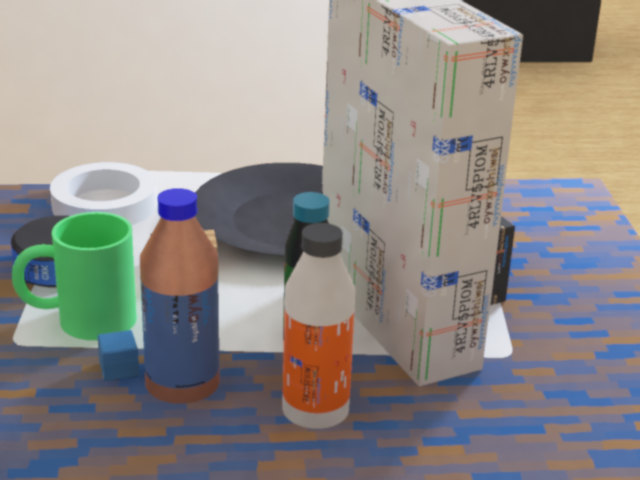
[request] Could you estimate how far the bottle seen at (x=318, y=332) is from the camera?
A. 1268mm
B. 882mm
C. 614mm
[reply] B
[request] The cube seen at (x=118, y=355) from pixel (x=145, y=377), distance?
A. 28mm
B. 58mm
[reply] A
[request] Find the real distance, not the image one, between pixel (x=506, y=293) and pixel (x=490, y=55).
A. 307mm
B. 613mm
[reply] A
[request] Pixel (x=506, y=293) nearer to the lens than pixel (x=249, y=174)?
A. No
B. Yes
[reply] B
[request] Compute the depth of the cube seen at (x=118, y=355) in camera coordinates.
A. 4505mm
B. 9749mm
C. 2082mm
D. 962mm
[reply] D
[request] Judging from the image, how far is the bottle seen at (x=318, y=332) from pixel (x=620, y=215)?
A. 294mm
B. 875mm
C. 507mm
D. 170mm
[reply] C
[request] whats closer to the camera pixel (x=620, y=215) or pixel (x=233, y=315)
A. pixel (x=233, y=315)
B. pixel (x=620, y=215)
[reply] A
